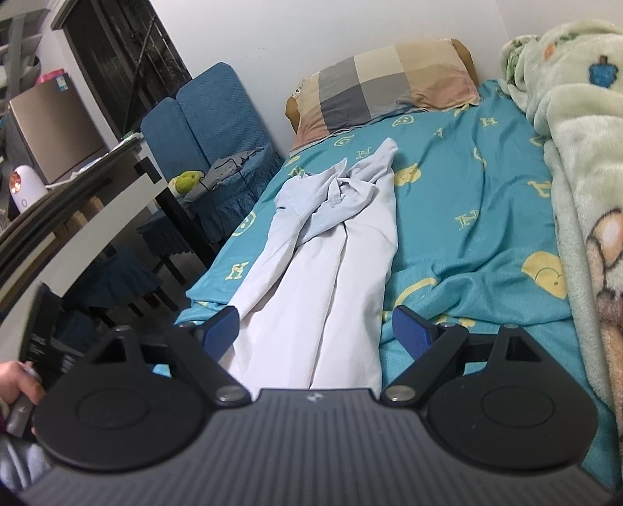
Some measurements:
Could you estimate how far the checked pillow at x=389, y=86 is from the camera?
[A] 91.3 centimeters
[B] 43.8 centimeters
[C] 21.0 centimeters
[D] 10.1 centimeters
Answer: A
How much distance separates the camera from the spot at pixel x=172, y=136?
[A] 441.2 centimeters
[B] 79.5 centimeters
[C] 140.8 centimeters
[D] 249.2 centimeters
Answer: C
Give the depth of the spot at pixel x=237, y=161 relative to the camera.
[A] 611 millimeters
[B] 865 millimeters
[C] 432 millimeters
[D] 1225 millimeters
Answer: D
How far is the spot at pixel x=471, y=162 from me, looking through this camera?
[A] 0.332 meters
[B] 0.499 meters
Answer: B
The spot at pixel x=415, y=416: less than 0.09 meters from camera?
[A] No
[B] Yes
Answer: B
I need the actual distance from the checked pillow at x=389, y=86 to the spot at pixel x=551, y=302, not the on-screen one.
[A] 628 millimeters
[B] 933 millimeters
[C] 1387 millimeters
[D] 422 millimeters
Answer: B
